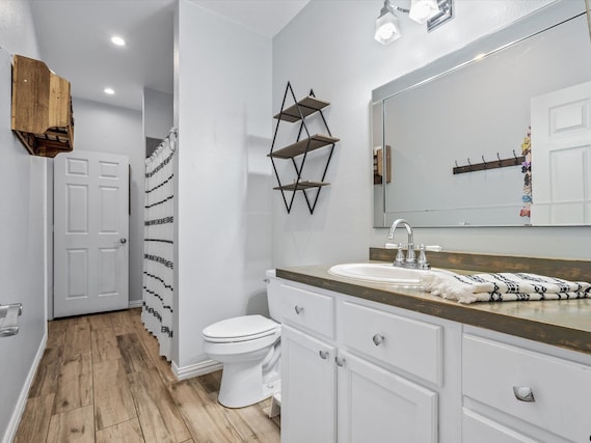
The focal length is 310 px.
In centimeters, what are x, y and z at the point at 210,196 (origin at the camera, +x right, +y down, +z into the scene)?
(-63, -19, 235)

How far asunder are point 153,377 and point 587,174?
103 inches

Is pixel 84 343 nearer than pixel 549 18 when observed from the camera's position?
No

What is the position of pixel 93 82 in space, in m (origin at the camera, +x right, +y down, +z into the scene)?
(-2.29, -1.59, 3.65)

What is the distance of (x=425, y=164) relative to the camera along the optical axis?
1.49 meters

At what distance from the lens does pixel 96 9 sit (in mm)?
2446

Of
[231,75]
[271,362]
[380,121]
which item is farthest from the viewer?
[231,75]

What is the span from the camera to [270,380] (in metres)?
2.04

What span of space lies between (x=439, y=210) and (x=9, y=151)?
2073 millimetres

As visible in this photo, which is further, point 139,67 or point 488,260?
point 139,67

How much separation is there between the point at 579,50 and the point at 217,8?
7.39 ft

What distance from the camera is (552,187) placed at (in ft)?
3.43

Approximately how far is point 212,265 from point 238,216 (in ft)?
1.39

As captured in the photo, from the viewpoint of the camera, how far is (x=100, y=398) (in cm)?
196

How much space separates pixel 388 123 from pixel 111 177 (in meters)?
3.69

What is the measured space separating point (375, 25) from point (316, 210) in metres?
1.13

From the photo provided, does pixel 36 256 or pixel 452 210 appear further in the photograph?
pixel 36 256

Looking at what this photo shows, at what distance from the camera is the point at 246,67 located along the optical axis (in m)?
2.55

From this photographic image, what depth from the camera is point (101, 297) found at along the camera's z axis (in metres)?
3.94

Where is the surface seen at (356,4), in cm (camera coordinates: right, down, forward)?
(36, -127, 182)

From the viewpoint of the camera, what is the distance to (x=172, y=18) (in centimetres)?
253

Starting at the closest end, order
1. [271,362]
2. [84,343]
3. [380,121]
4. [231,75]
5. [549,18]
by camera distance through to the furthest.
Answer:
1. [549,18]
2. [380,121]
3. [271,362]
4. [231,75]
5. [84,343]

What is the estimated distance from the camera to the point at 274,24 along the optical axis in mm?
2496
